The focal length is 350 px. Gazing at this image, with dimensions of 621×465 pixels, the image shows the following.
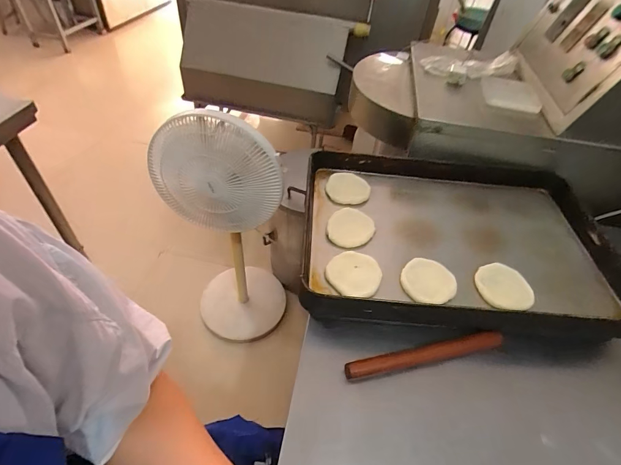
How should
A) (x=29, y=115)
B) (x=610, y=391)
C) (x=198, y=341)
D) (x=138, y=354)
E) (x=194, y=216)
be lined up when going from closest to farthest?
1. (x=138, y=354)
2. (x=610, y=391)
3. (x=194, y=216)
4. (x=29, y=115)
5. (x=198, y=341)

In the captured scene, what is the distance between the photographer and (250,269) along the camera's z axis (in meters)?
1.562

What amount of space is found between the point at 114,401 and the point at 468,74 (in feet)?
3.394

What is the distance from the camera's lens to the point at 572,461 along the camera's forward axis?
501 millimetres

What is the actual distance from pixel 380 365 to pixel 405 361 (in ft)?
0.148

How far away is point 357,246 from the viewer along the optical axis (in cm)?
68.0

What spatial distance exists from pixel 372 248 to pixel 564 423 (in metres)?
0.406

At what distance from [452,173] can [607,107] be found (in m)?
0.318

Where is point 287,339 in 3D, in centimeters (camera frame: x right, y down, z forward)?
(-9.2, 43.0, 140.5)

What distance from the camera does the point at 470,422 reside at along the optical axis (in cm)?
52.1

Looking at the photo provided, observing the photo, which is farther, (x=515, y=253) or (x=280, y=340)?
(x=280, y=340)

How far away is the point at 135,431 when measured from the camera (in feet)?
1.004

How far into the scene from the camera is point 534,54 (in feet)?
3.163

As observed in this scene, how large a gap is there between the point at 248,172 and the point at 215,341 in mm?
854

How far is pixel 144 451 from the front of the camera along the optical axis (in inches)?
11.99

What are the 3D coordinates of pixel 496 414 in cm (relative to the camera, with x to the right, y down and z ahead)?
(28.1, 27.4, 52.9)

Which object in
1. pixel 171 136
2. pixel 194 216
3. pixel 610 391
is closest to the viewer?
pixel 610 391

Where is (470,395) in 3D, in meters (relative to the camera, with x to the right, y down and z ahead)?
(0.250, 0.255, 0.548)

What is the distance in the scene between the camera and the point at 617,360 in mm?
696

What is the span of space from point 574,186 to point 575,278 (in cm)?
35.5

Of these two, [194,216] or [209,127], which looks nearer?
[209,127]

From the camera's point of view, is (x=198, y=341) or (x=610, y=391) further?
(x=198, y=341)

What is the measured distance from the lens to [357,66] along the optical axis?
0.968 meters
